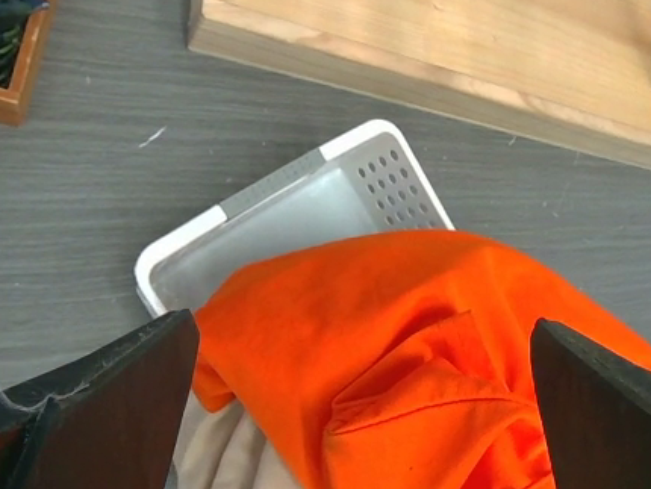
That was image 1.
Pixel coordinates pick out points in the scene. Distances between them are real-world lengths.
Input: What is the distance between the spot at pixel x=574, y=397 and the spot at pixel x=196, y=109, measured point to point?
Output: 39.2 centimeters
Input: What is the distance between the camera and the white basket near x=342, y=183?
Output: 49.1 centimeters
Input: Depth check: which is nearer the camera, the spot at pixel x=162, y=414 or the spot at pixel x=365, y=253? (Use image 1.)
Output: the spot at pixel x=162, y=414
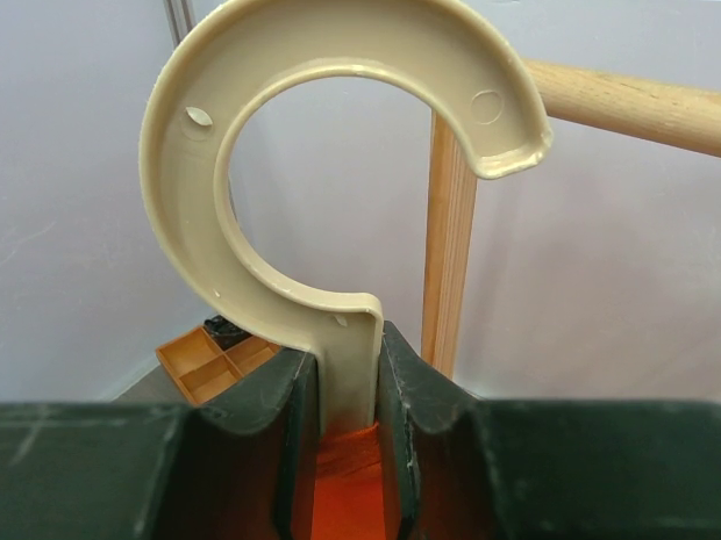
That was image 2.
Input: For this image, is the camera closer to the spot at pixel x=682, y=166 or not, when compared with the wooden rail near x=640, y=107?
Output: no
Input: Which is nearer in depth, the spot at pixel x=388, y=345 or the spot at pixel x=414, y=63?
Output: the spot at pixel x=414, y=63
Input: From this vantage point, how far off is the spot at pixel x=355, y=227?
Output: 73.3 centimeters
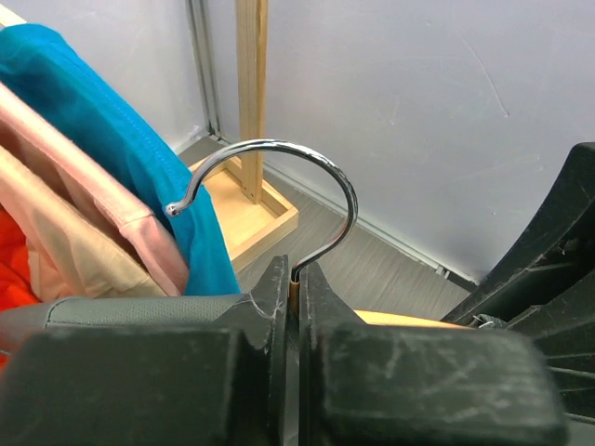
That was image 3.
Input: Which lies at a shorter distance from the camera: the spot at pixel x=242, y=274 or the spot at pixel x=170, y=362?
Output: the spot at pixel x=170, y=362
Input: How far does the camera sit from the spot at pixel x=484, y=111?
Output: 52.6 centimeters
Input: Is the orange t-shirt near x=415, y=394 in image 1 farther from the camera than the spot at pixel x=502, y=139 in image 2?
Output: yes
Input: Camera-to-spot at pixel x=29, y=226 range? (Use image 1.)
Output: 39.7 centimeters
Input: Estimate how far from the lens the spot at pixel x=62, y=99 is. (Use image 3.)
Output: 24.4 centimeters
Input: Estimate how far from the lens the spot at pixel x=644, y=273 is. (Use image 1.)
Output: 63.8 centimeters
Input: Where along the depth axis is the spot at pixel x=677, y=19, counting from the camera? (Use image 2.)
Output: 38.9 centimeters
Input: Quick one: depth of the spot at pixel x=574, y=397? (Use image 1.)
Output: 11.4 centimeters
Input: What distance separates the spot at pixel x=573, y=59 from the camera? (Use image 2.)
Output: 44.5 centimeters
